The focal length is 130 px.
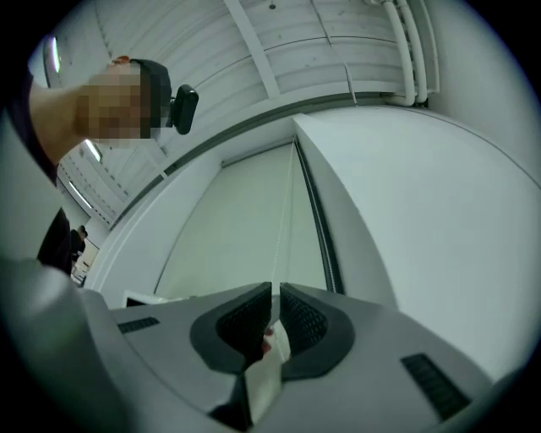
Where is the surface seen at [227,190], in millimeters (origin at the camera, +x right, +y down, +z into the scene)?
(-298, -180, 814)

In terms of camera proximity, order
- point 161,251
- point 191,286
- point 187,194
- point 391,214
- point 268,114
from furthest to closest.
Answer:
point 268,114 > point 187,194 > point 161,251 > point 191,286 > point 391,214

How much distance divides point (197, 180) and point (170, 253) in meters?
0.582

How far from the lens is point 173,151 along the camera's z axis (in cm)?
134.3

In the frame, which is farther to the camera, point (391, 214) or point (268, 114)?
point (268, 114)

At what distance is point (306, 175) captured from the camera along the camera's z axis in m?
0.610

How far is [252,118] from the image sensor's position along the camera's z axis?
1.112 m

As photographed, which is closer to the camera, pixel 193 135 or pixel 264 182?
pixel 264 182

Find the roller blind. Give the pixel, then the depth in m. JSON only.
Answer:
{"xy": [246, 221], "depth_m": 0.545}

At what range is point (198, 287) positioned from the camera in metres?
0.395

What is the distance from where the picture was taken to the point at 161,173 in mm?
1586

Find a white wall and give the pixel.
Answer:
(423, 221)

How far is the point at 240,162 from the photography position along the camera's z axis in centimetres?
114.1

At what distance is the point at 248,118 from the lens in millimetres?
1056

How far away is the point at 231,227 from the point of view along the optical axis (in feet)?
1.809

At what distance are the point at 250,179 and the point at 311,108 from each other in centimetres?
104.8

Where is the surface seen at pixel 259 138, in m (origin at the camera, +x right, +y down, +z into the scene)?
(-0.126, -0.749, 1.086)

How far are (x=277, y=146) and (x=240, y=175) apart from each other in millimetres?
468

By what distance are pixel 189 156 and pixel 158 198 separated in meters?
1.264
